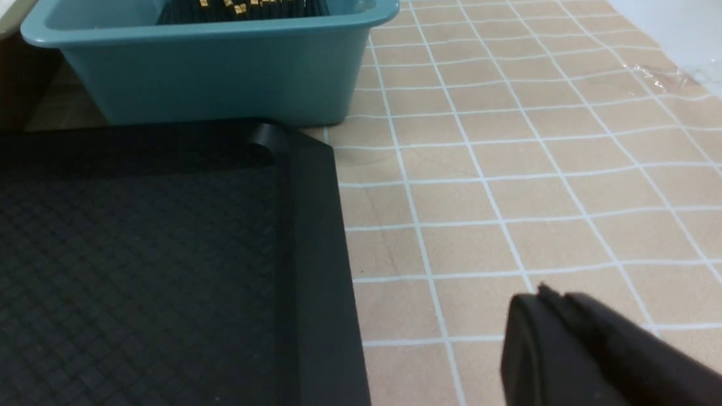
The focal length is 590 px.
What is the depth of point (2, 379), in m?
0.255
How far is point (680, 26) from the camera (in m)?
0.547
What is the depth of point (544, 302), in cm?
10.3
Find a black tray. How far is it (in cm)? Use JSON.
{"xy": [102, 263], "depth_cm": 31.1}
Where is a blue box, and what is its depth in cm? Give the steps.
Pixel: (207, 75)
Opposite edges: (23, 33), (369, 33)
Size in pixels = 369 − 23 = 346 px
Real size ≈ 20.1 cm
Depth = focal length × real size / size in pixels = 590 × 20.1 / 346 = 34.3 cm
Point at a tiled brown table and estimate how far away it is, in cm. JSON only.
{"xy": [524, 166], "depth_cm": 38.0}
